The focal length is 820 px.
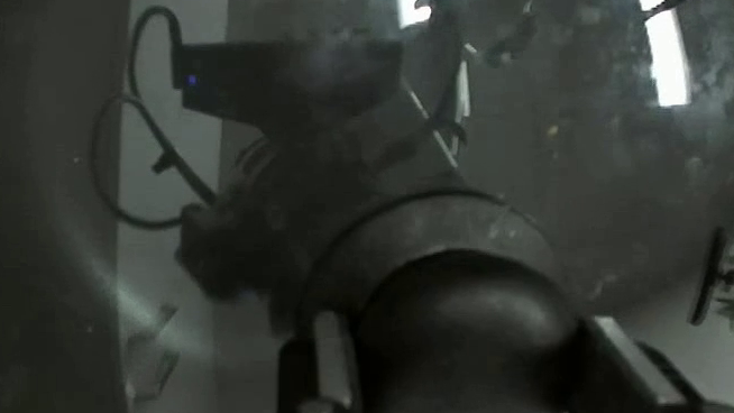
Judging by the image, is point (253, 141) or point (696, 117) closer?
point (253, 141)

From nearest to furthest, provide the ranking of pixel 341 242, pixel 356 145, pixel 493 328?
pixel 493 328 → pixel 341 242 → pixel 356 145

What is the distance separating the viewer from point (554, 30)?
8.19 inches

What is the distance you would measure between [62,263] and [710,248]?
171mm

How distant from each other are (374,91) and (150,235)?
6.5 cm

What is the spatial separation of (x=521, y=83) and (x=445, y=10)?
0.027m

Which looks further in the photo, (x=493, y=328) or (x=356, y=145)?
(x=356, y=145)

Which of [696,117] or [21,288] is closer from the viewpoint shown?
[21,288]

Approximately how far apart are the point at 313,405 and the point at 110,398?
10.3 centimetres

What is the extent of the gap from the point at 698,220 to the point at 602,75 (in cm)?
4.9

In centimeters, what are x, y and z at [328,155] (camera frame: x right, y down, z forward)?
(-1.0, -1.2, 20.3)

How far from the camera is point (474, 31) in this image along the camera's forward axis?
0.670ft

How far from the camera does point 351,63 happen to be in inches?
7.86

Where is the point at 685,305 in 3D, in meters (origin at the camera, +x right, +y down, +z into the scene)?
(0.087, 0.028, 0.231)

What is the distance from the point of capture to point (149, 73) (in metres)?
0.194

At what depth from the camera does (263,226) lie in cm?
20.4

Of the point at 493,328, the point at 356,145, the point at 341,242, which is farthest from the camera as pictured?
the point at 356,145

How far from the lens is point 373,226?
0.178 meters

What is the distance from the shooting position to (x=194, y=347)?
208mm

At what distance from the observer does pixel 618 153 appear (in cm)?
21.9

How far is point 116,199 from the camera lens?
0.198 m

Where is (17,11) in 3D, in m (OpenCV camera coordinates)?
(-0.078, -0.043, 0.183)
